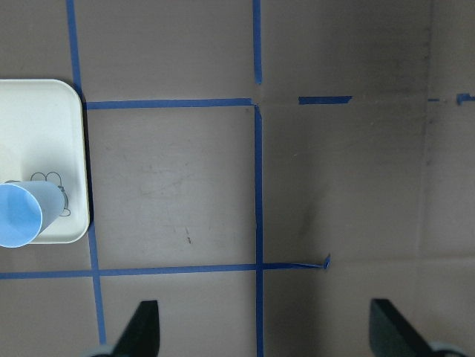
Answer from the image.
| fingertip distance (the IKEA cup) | 41.7 centimetres |
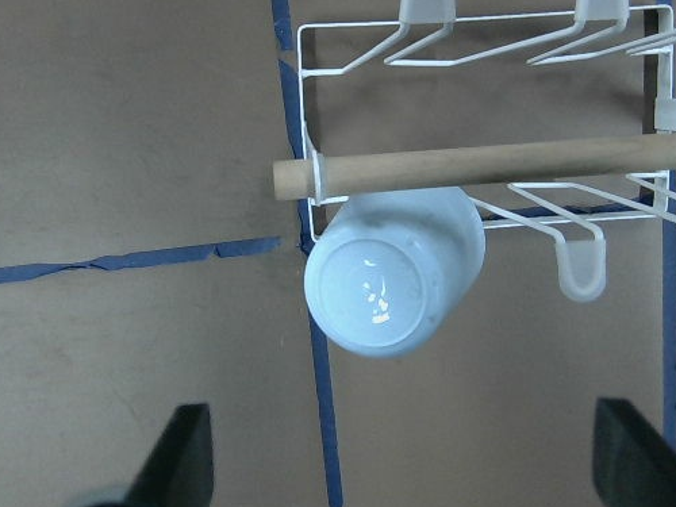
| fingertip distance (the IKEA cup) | 7.0 centimetres |
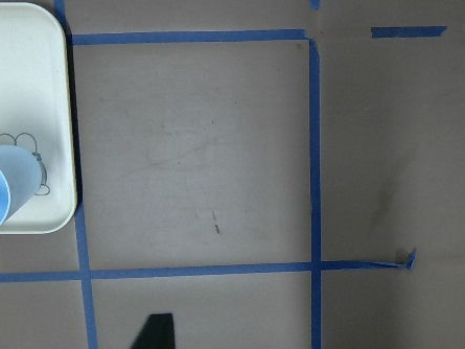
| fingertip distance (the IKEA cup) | 34.6 centimetres |
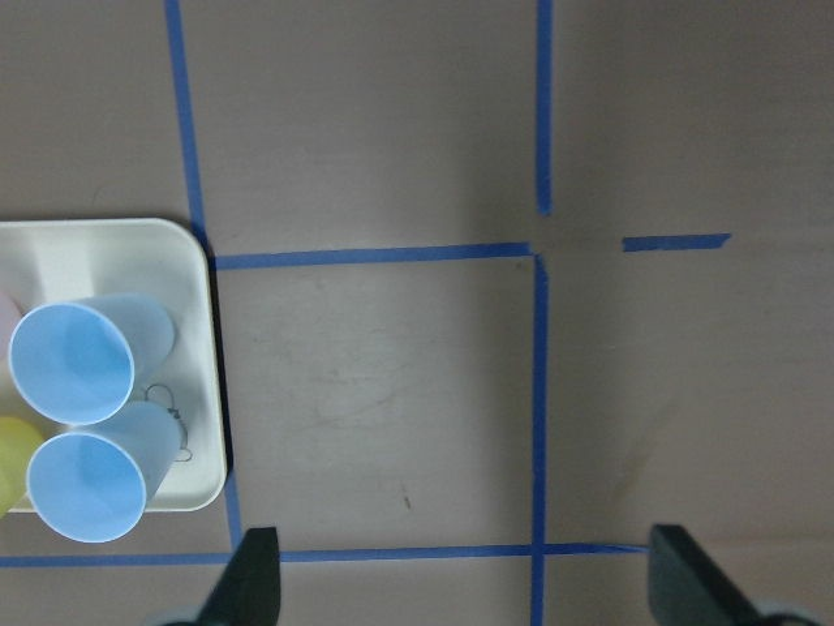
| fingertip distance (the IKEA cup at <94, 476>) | 36.2 centimetres |
